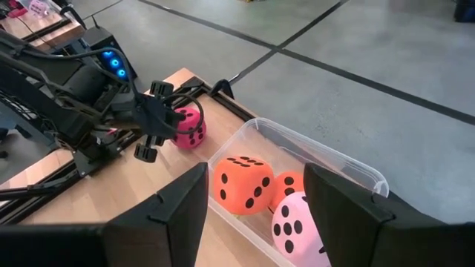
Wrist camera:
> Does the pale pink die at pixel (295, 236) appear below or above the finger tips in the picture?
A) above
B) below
B)
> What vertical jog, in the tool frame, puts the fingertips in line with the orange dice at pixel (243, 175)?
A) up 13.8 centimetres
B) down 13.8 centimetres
B)
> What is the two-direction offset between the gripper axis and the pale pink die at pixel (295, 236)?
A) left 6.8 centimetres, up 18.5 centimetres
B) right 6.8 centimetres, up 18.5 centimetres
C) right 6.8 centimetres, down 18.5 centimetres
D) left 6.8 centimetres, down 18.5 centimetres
C)
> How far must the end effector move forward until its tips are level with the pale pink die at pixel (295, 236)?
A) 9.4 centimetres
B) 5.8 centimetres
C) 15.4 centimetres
C)
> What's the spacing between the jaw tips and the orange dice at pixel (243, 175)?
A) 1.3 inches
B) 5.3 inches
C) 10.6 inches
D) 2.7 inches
C)
